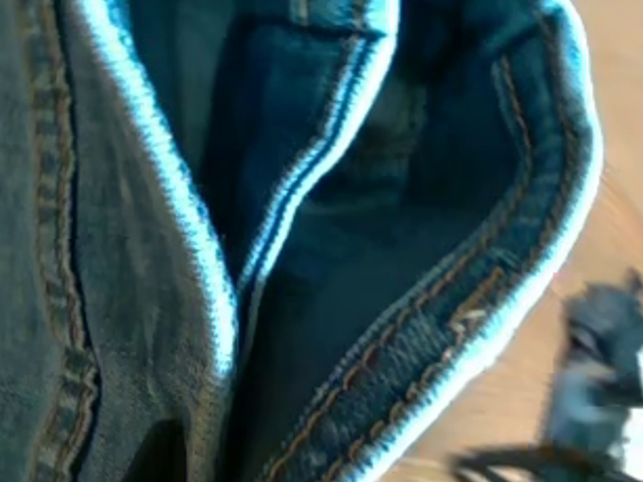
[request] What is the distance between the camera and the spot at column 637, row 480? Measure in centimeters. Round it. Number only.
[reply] 49
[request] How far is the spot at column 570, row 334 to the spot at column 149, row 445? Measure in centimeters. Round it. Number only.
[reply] 87
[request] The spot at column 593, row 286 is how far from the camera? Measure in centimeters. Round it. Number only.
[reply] 93
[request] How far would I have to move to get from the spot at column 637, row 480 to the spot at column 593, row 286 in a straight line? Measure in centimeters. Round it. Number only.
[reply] 47
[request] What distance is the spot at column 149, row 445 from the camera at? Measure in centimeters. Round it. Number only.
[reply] 8
